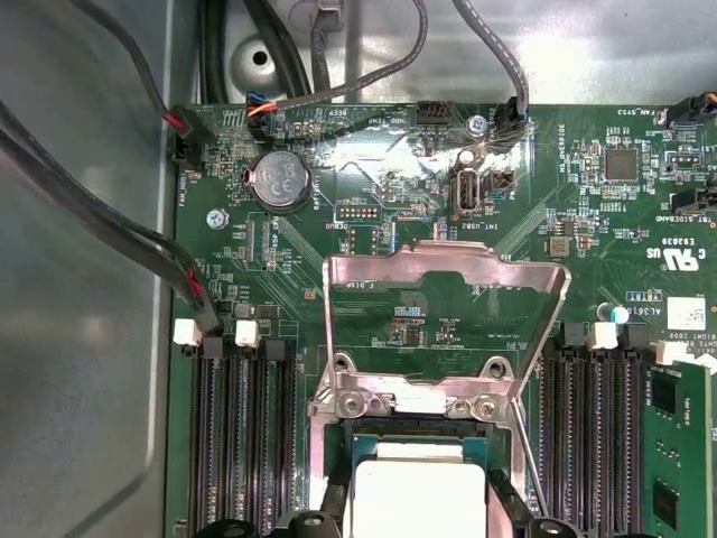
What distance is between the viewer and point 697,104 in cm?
14.7

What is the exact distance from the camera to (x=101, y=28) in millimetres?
122

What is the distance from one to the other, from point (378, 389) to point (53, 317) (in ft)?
0.318

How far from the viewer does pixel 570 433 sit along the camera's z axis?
15.2cm

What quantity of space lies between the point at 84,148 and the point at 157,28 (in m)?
0.063

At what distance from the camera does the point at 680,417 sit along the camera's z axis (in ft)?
0.435

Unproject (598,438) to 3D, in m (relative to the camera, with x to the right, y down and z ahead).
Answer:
(0.082, 0.057, 0.151)

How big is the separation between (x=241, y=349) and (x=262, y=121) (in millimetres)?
79

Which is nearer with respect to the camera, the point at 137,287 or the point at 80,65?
the point at 80,65

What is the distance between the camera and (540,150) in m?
0.161

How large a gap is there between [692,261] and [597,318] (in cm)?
4.0

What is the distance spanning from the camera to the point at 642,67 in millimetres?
175

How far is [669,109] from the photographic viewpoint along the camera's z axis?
159 millimetres

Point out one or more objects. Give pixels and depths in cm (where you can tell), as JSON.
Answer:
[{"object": "cpu cover", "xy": [370, 269]}, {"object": "coin battery", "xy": [279, 178], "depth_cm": 15.9}]

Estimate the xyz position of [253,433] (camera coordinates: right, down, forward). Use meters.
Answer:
(-0.037, 0.057, 0.158)

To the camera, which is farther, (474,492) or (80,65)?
(474,492)

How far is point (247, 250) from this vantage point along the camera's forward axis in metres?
0.164

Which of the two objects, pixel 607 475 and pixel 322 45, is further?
pixel 322 45
